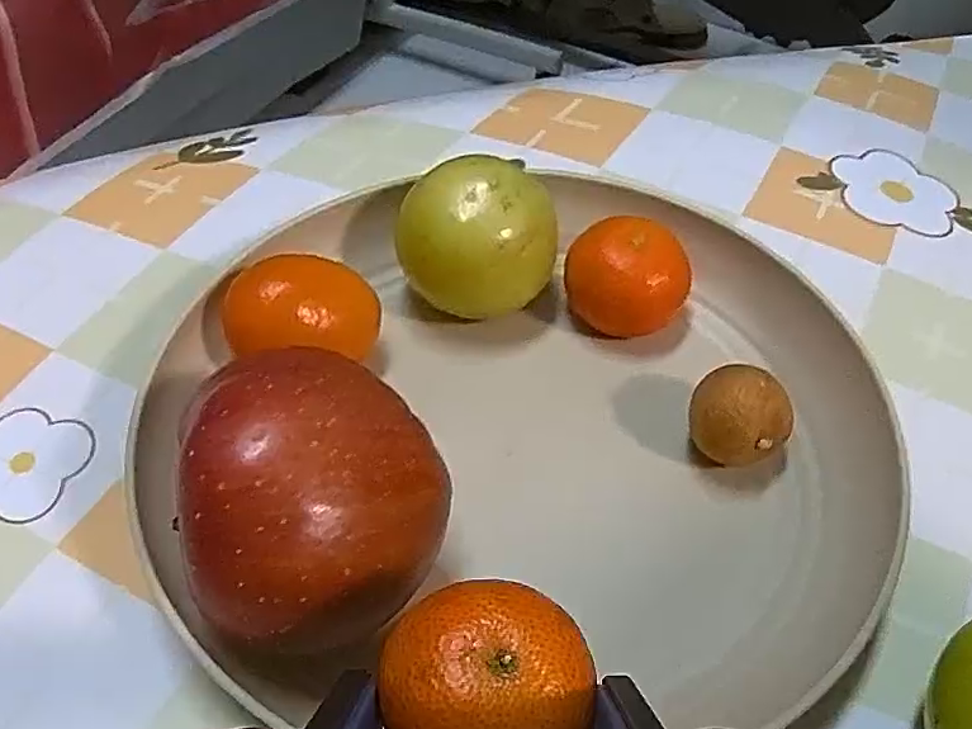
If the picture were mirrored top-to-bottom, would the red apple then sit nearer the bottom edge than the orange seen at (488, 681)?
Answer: yes
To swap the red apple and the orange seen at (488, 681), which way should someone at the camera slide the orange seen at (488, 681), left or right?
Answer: left
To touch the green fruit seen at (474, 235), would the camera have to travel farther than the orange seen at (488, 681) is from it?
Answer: yes
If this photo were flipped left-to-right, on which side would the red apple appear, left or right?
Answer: right
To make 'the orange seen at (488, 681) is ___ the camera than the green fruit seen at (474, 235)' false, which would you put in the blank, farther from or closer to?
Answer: farther from
